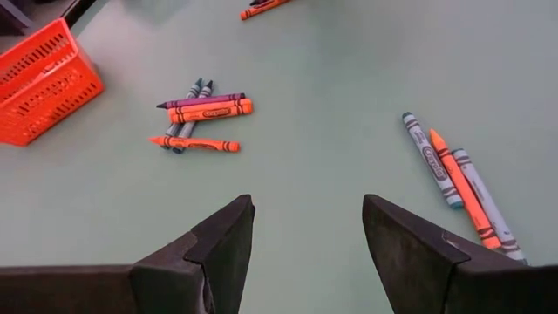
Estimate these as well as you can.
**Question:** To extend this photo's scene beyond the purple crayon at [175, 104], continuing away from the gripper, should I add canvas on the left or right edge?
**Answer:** Left

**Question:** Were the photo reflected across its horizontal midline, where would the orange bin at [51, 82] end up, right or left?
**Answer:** Left

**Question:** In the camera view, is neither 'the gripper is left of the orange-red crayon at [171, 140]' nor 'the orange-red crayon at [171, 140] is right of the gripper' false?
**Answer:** No

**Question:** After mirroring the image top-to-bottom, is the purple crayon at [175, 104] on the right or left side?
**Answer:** Left

